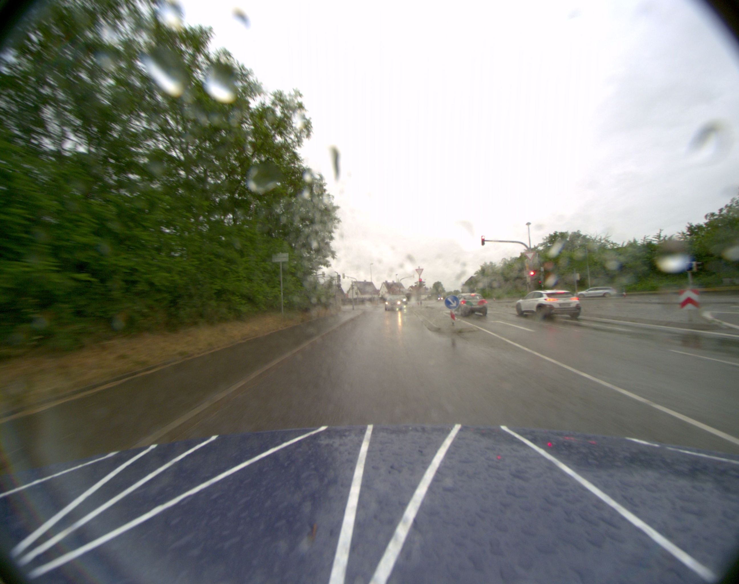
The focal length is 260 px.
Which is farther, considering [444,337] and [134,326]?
[444,337]

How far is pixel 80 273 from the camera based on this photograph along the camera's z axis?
522 cm

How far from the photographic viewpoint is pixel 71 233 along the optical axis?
4.91m

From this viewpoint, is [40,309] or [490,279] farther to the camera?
[490,279]

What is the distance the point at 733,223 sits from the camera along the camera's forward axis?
2855 centimetres

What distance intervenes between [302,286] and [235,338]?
7.89 m

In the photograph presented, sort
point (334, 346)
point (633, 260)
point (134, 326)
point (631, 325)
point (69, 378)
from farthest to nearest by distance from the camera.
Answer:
point (633, 260), point (631, 325), point (334, 346), point (134, 326), point (69, 378)

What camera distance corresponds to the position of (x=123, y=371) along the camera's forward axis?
5.01 m

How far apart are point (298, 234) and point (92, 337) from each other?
12492mm

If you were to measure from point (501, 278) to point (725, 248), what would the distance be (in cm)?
3135

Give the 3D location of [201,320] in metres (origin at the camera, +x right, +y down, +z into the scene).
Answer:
(-5.02, 0.75, 7.70)

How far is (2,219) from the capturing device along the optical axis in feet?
12.4

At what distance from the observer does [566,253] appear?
158 feet

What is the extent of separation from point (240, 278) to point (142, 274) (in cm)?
370

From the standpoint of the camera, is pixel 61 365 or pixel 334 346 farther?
pixel 334 346

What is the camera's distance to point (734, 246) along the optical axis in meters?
29.5

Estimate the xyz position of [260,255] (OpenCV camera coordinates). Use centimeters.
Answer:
(-504, -180, 1187)

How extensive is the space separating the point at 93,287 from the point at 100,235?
1.18 m

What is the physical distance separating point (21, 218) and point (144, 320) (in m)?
2.63

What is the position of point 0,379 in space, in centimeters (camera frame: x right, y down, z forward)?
(-541, 124, 379)

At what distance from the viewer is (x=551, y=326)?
1337cm

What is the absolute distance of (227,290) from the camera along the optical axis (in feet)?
29.6

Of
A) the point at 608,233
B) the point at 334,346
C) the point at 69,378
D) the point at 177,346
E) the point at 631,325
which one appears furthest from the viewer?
the point at 608,233
